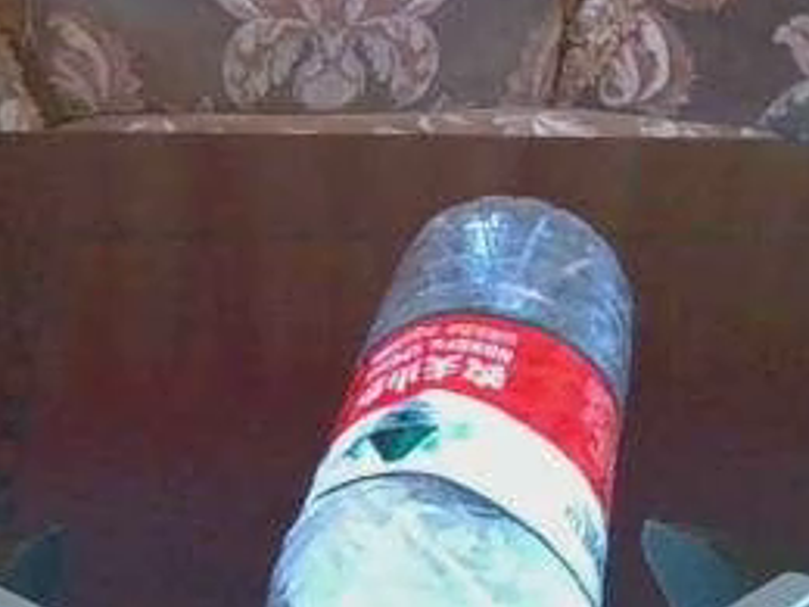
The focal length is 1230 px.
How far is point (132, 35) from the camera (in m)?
1.316
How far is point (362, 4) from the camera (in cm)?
136.6
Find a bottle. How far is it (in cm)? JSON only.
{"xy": [455, 518], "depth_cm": 22.6}
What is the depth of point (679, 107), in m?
1.413
